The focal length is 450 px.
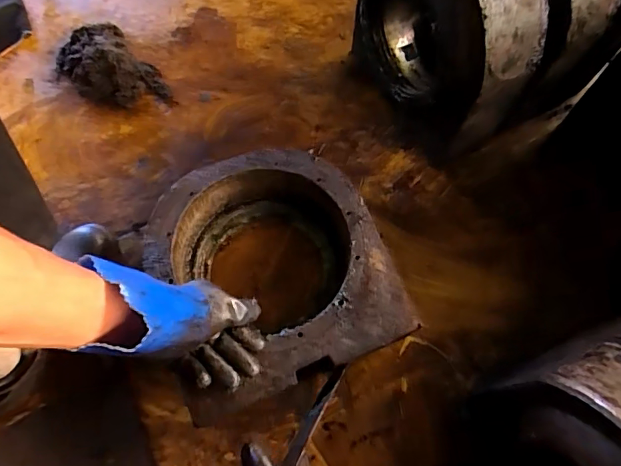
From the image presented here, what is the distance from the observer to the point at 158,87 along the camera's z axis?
79.7 centimetres

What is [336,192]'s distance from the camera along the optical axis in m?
0.616

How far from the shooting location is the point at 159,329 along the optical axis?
0.382 m

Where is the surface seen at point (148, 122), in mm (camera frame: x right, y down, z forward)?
(-278, -190, 783)

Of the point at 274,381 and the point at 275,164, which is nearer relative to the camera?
the point at 274,381

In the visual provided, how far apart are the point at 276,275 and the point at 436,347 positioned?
0.255 metres

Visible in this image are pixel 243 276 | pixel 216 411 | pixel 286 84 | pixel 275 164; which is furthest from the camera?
pixel 286 84

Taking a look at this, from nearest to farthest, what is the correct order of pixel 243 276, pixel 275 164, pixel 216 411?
pixel 216 411
pixel 275 164
pixel 243 276

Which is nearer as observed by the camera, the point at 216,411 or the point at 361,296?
the point at 216,411

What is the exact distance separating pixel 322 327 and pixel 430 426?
21.2 centimetres

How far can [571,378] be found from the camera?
1.391 feet

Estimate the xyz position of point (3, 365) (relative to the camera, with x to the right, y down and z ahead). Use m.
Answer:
(-0.360, 0.155, 0.534)

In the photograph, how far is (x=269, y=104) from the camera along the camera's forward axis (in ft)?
2.646

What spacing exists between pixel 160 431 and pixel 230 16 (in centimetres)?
72.8

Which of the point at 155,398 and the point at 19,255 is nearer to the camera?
the point at 19,255

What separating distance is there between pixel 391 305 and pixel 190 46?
0.606 metres

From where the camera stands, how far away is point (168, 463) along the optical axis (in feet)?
1.919

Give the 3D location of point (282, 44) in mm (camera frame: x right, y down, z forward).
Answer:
(-53, -354, 856)

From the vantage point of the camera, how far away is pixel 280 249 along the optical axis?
70.6 cm

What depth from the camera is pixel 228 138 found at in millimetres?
781

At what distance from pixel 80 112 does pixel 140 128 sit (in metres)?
0.106

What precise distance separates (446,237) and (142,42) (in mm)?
647

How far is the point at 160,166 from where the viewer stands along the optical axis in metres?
0.752
